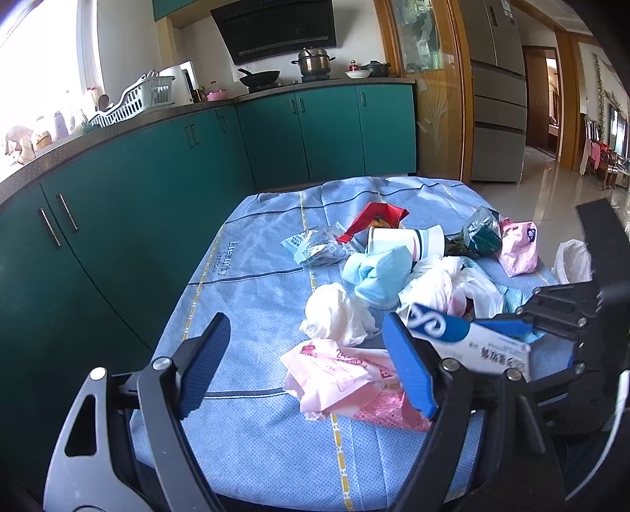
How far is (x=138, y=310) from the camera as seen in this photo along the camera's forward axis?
1.809 feet

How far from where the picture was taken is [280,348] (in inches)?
8.71

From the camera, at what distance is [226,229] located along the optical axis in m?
0.44

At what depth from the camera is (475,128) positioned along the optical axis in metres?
1.26

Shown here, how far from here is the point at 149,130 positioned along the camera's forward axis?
0.61m

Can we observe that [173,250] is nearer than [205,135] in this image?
Yes

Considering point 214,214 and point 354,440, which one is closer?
point 354,440

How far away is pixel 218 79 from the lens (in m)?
1.65

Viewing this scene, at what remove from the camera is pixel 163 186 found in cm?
71.7

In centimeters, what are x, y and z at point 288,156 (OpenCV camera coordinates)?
(-12.8, -69.9, 166.3)

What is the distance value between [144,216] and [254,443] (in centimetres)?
69.8

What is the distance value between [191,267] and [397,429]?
903mm

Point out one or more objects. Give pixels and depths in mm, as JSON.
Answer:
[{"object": "crumpled white tissue", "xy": [335, 310], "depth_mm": 187}, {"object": "teal cabinets", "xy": [117, 205], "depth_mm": 497}]

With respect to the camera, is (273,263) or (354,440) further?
(273,263)

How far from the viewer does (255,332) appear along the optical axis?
0.808 ft

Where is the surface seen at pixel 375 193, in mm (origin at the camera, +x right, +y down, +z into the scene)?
(135, -115, 445)

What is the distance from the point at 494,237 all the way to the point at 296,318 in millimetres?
263

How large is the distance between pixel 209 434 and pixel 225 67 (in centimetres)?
239.0
